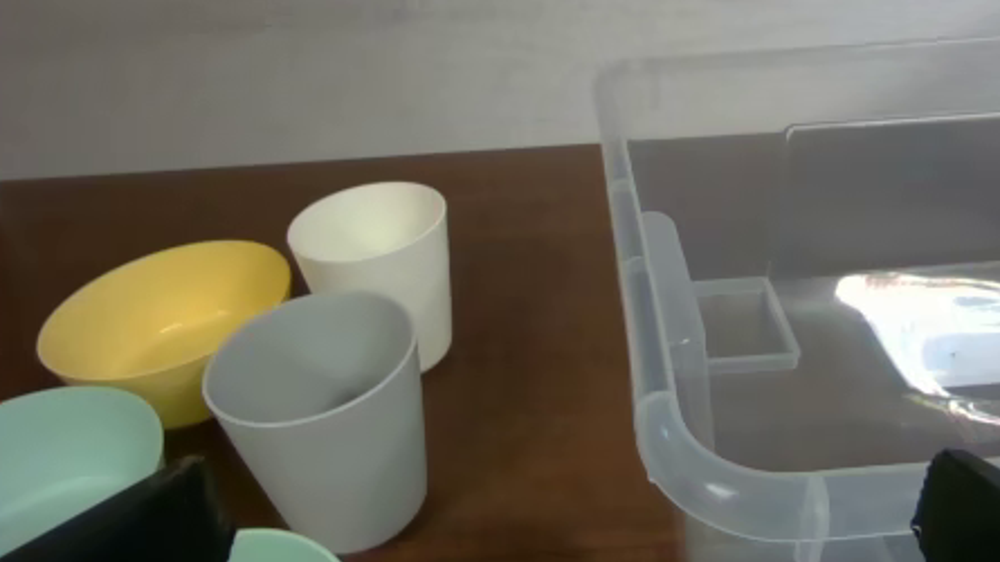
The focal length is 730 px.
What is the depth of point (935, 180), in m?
0.40
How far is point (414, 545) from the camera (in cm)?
29.1
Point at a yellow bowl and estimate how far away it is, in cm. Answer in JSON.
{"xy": [135, 333], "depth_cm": 40.0}
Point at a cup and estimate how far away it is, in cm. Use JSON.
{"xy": [369, 234], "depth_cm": 37.8}
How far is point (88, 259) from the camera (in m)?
0.53
